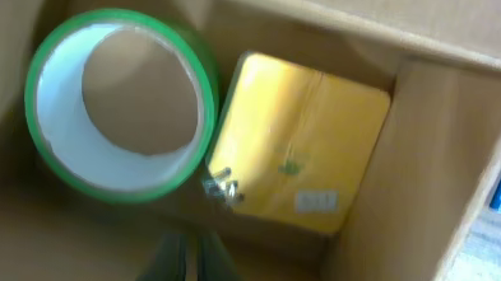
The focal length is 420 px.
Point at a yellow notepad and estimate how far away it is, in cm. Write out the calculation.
Position in the image: (302, 121)
Edge pixels: (271, 218), (319, 71)
Size in pixels = √((319 - 271)² + (218 - 71)²) = 155 px
Physical size ≈ 8.1 cm
Depth = focal length · physical size / size in pixels = 420 · 8.1 / 155 = 21.9 cm
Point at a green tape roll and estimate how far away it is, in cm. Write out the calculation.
Position in the image: (124, 177)
Edge pixels: (28, 75), (210, 136)
Size in pixels = √((210 - 28)² + (136 - 75)²) = 192 px
Physical size ≈ 8.9 cm
Depth = focal length · physical size / size in pixels = 420 · 8.9 / 192 = 19.5 cm
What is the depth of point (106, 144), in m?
0.240
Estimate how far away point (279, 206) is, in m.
0.215
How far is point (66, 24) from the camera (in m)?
0.186
